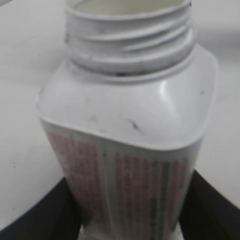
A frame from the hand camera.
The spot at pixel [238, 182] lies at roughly 16.3 centimeters from the camera.
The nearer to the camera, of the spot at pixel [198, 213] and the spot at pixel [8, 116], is the spot at pixel [198, 213].
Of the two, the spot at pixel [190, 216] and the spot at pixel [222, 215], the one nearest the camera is the spot at pixel [222, 215].
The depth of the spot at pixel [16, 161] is 18.6 centimeters.
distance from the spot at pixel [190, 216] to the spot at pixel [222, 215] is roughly 2.3 centimeters
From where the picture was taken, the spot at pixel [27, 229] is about 7.2 centimeters away.
